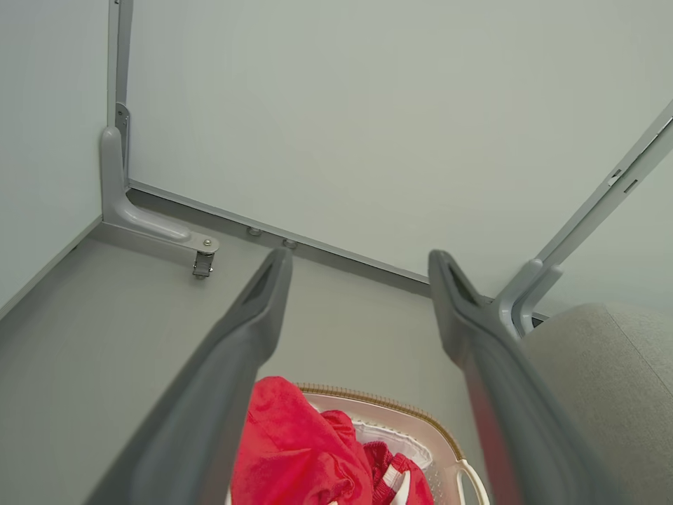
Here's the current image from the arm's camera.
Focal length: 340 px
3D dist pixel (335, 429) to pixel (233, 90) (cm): 63
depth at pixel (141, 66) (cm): 65
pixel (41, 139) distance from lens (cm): 45
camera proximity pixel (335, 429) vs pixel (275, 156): pixel (335, 429)
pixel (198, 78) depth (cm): 66
